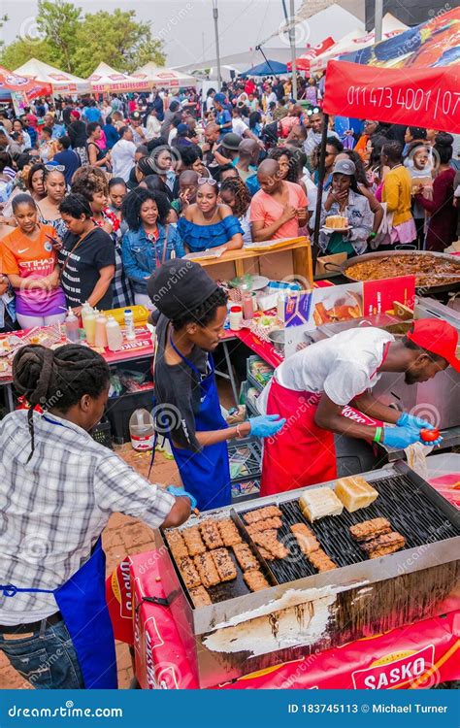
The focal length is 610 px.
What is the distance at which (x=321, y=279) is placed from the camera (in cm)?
595

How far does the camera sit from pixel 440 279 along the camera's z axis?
4684 millimetres

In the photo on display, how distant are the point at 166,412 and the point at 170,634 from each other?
0.96 metres

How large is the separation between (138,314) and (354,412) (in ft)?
8.77

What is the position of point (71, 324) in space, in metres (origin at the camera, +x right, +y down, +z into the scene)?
(-1.33, -0.33, 5.12)

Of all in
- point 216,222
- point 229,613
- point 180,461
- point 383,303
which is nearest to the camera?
point 229,613

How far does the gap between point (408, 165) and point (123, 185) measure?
172 inches

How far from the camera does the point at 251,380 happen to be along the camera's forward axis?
15.9 ft

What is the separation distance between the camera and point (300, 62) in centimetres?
1894

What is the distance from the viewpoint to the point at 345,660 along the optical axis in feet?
7.39

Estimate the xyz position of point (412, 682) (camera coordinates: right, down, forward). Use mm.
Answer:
(691, 1205, 2309)

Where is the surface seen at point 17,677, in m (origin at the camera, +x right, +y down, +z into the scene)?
(-1.17, 1.72, 3.37)

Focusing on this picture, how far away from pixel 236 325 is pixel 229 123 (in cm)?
853

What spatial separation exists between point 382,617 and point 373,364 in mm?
1072

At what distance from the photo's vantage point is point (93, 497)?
6.79 ft

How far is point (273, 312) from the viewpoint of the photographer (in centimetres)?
541

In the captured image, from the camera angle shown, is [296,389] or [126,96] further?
[126,96]

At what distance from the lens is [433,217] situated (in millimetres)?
7414

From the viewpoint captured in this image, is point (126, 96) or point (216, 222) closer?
point (216, 222)

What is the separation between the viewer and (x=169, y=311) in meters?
2.65

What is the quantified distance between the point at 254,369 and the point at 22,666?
2894 mm

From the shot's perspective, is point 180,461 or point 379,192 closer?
point 180,461

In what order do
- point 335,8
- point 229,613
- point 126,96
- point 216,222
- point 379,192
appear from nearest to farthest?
point 229,613
point 216,222
point 379,192
point 335,8
point 126,96
